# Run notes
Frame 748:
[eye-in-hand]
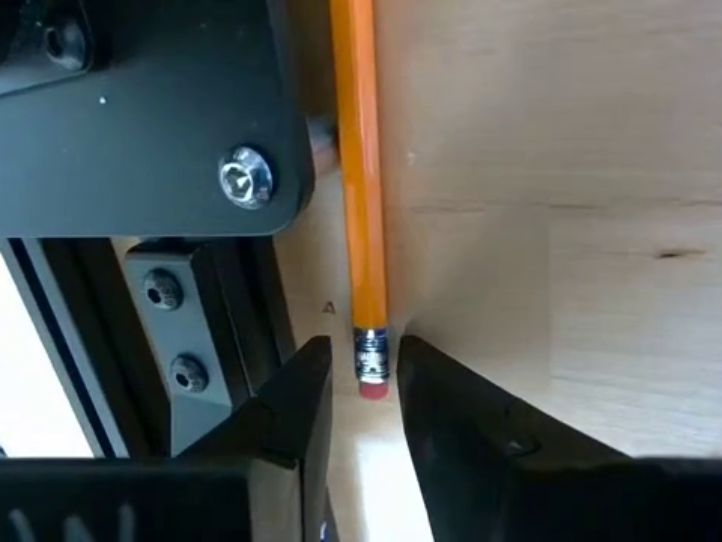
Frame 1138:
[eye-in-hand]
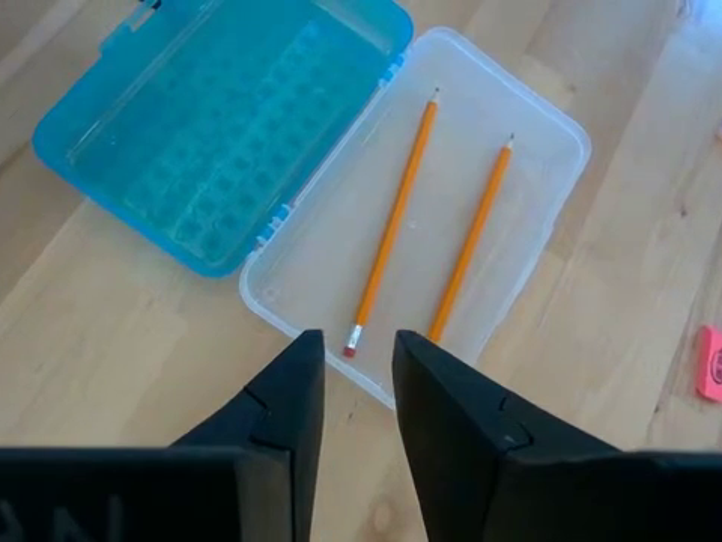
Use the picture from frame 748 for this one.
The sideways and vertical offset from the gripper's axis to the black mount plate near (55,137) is 59mm to the left and 49mm up.
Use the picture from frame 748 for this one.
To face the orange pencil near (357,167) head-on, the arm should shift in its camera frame up.
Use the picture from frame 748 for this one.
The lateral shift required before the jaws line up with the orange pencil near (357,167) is 2mm to the left.
